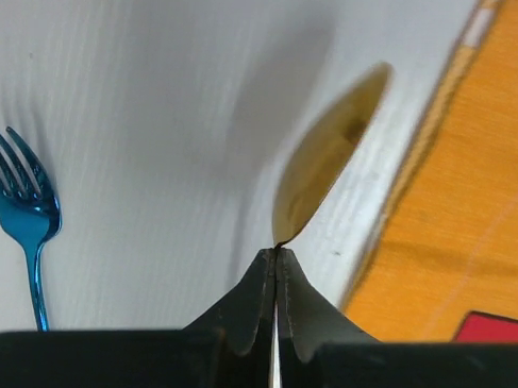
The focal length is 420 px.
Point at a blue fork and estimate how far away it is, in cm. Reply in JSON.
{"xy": [29, 217], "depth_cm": 16.5}
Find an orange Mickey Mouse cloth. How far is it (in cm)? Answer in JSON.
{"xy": [507, 153], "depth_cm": 17.1}
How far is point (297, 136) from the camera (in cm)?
16.2
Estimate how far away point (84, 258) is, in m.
0.177
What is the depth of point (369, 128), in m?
0.162
